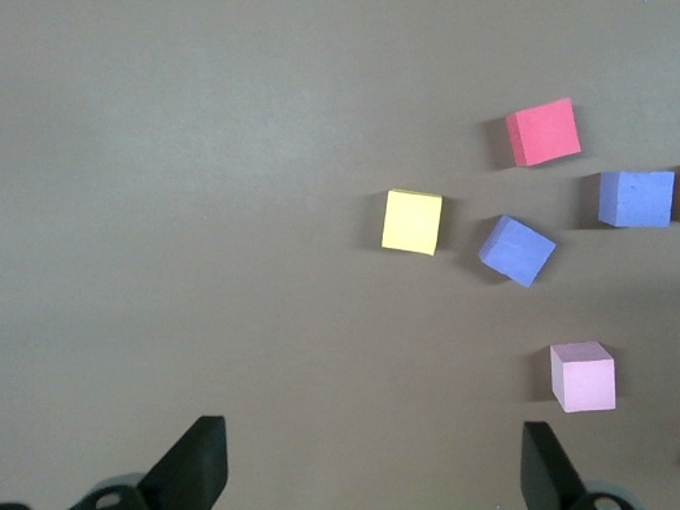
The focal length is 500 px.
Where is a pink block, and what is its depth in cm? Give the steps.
Position in the image: (541, 131)
Endpoints: (511, 142), (575, 124)
Apparent size = sqrt((575 - 511)**2 + (142 - 124)**2) = 66 px
Actual size ~ 7.0 cm
Distance = focal length * actual size / apparent size = 500 * 7.0 / 66 = 53.0 cm
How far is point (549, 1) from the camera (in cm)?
57.3
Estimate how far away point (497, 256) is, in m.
0.566
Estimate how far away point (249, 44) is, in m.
0.589
